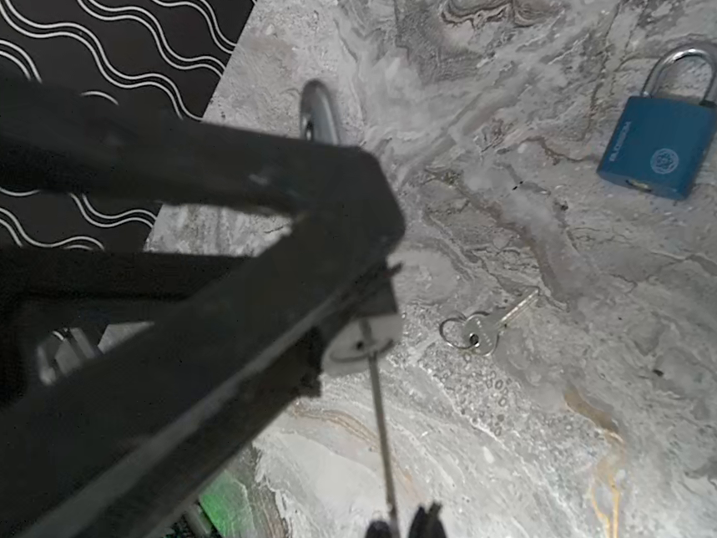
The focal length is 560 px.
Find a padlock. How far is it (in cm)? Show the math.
Pixel: (662, 138)
Opposite edges: (628, 99), (714, 135)
Span in pixels = sqrt((714 - 628)^2 + (135 - 99)^2) = 93 px
Actual span ≈ 3.7 cm
Depth = focal length * actual span / span in pixels = 560 * 3.7 / 93 = 22.3 cm
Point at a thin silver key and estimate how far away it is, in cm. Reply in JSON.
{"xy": [484, 326], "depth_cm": 26.4}
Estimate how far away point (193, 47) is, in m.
0.56
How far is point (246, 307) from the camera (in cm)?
6.8
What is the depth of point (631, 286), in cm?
22.9
